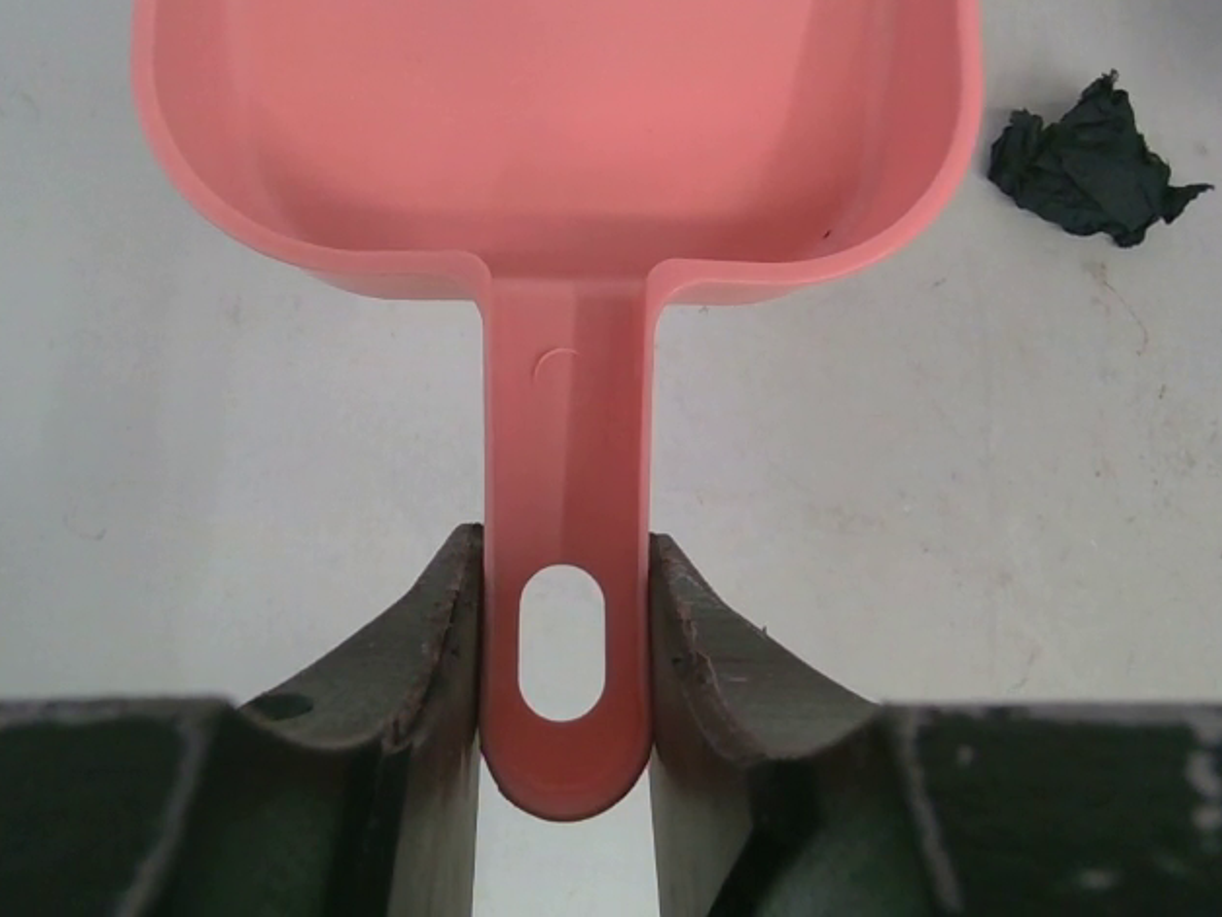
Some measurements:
What is the maximum extent of the handle, in inches? Digits only.
3.1
How far does the camera sit from the pink dustpan at (573, 152), in inches? Digits only.
6.3
Do you know how wide the handle is, in inches? Digits only.
0.9
